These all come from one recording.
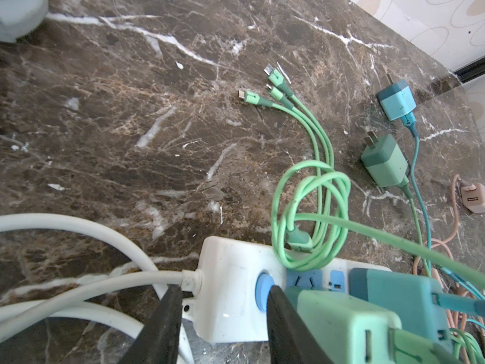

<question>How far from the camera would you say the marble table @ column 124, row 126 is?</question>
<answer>13.2 cm.</answer>
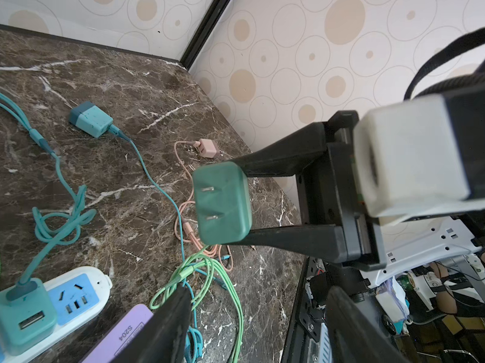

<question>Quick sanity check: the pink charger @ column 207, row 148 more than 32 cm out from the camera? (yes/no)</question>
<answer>Yes.</answer>
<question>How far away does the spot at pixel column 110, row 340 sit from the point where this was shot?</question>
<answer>21.7 cm.</answer>
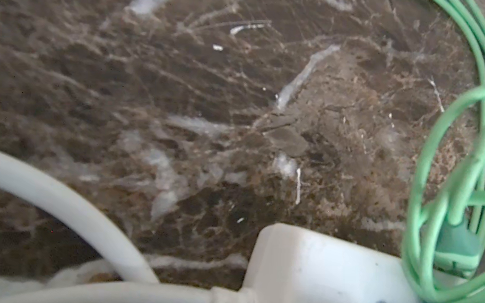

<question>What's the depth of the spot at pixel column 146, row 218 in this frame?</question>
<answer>11.0 cm.</answer>
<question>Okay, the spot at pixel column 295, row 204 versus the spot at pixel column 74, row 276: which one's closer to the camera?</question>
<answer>The spot at pixel column 74, row 276.</answer>
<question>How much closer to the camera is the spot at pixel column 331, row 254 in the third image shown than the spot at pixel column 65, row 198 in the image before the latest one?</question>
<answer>19.2 cm.</answer>
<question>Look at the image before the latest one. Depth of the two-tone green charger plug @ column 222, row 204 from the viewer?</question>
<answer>10.9 cm.</answer>
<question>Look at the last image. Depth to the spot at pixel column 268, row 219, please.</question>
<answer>12.4 cm.</answer>
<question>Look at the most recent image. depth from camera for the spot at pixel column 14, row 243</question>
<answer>9.9 cm.</answer>
